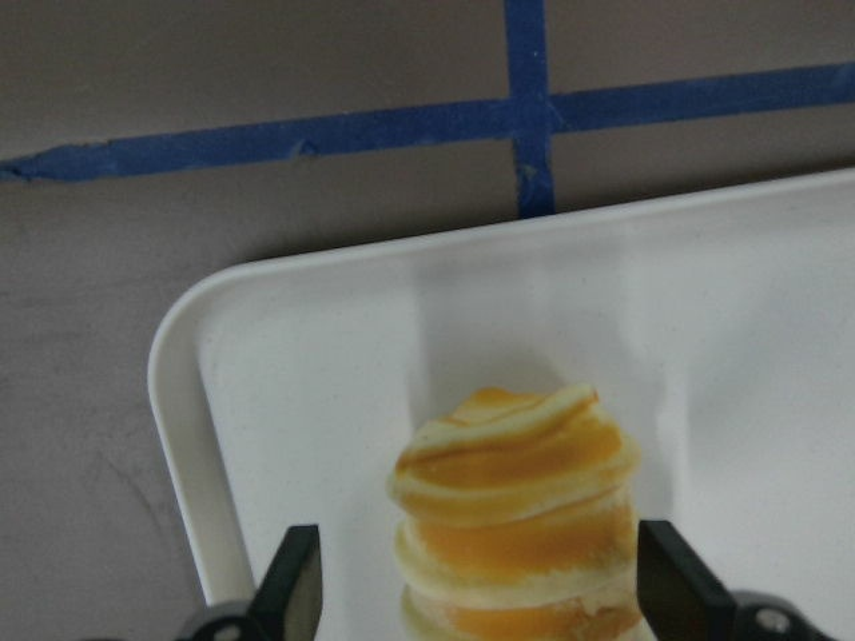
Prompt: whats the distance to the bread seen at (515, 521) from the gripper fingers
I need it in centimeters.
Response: 2

